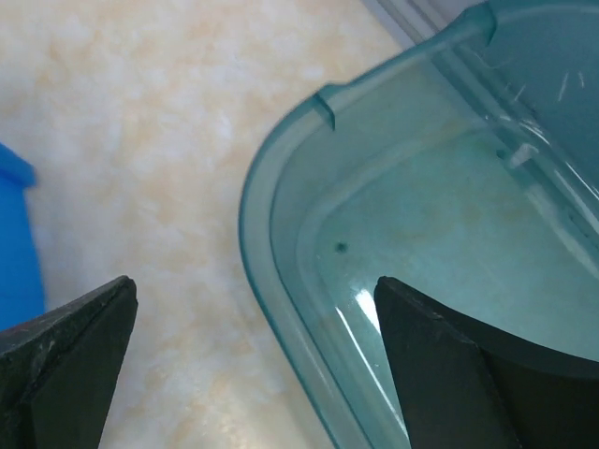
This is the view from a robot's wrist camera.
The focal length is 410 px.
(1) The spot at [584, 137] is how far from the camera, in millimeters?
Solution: about 256mm
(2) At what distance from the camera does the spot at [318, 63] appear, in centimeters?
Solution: about 30.2cm
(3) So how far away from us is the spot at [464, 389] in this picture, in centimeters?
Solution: about 8.8cm
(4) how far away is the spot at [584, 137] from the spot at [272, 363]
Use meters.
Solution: about 0.234m
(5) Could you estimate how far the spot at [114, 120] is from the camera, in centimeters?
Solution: about 28.8cm
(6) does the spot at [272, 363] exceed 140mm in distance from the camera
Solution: yes
